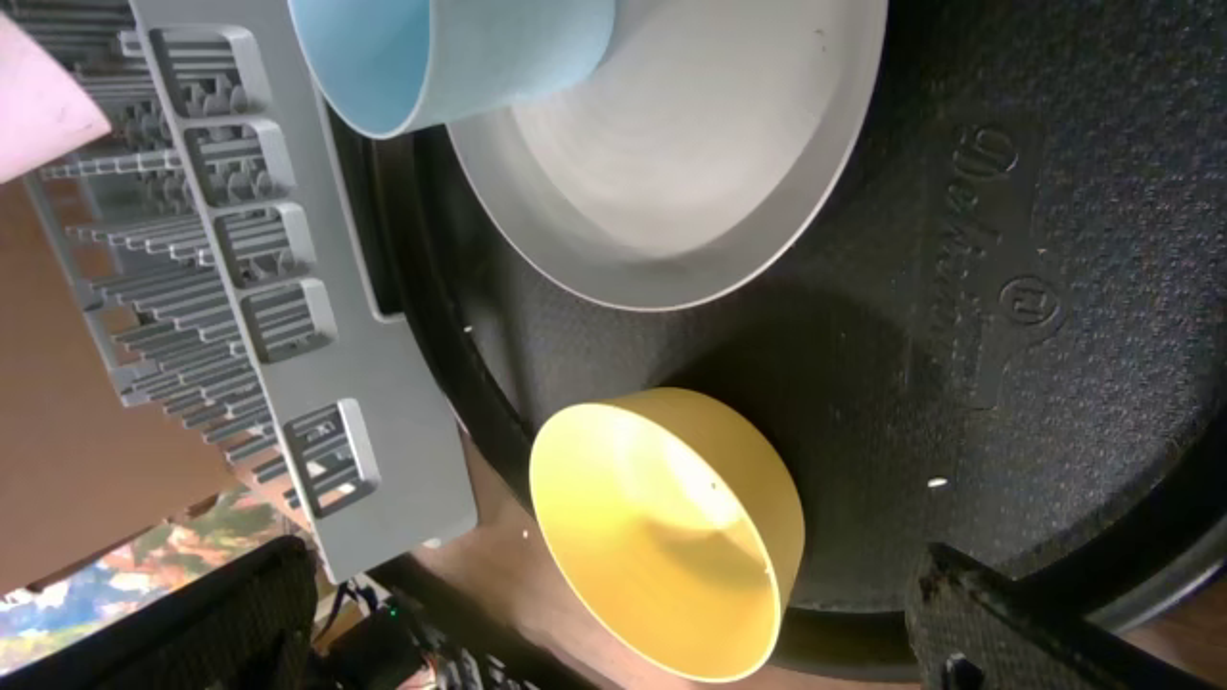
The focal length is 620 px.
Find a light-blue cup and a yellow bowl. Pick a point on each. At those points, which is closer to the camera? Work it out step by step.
Light-blue cup: pixel (445, 69), depth: about 16.6 cm
Yellow bowl: pixel (666, 505), depth: about 28.8 cm
Depths: 16.6 < 28.8
Closer to the camera: light-blue cup
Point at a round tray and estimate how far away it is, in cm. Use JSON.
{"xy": [965, 355], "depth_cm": 18.4}
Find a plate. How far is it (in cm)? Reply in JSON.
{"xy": [654, 179], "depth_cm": 23.5}
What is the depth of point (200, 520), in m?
2.295
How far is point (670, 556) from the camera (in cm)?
29.0
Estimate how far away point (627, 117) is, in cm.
23.3
